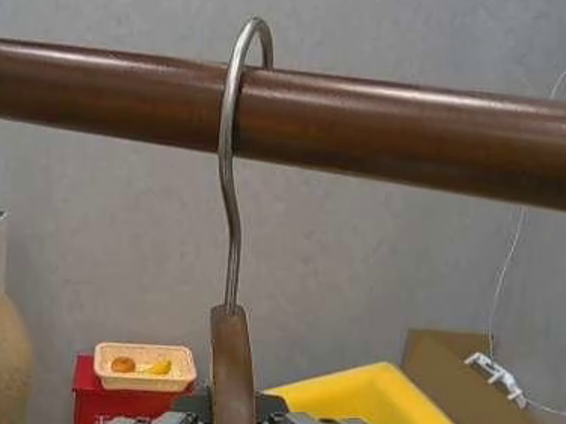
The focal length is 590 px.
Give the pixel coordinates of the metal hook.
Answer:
(230, 103)

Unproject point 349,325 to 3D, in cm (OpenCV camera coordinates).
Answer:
(21.5, 37.4, 196.5)

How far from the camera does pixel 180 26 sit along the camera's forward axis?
166.3cm

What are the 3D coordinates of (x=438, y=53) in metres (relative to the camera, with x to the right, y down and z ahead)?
(0.445, -0.457, 1.856)

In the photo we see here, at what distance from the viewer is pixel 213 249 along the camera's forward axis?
1805 millimetres

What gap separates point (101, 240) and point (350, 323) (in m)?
0.85

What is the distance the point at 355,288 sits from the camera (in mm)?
1943

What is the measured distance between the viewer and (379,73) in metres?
1.83

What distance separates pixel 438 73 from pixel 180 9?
0.78 m

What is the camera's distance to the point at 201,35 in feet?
5.51

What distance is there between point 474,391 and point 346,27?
107.6 cm

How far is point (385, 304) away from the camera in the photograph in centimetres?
197.9

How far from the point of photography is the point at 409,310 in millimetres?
2003

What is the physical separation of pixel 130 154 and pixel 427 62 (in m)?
0.91

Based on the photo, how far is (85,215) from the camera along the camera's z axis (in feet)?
5.55

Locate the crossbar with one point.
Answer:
(430,132)
